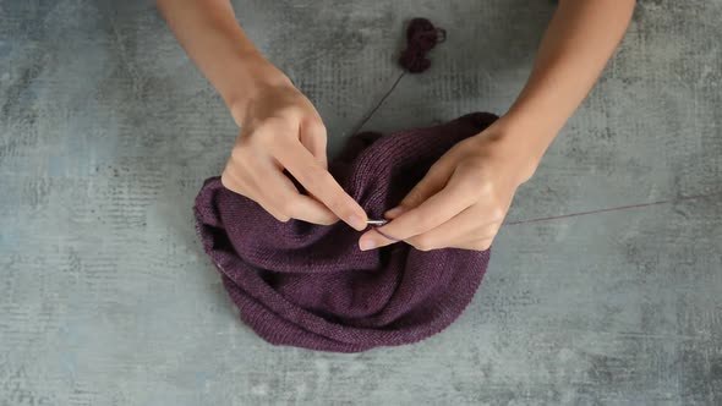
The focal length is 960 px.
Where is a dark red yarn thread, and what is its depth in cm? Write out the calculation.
Pixel: (420, 44)
Edge pixels: (409, 72), (430, 21)
Span in pixels = √((430 - 409)² + (72 - 21)²) = 55 px
True span ≈ 5.0 cm
Distance from the camera = focal length × true span / span in pixels = 960 × 5.0 / 55 = 87.3 cm
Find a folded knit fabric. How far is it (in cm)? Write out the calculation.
Pixel: (332, 262)
Edge pixels: (227, 286), (488, 252)
Span in pixels = √((488 - 227)² + (286 - 252)²) = 263 px
True span ≈ 21.8 cm
Distance from the camera = focal length × true span / span in pixels = 960 × 21.8 / 263 = 79.6 cm
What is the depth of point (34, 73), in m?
0.88
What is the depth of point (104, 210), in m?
0.85
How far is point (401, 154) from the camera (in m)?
0.76
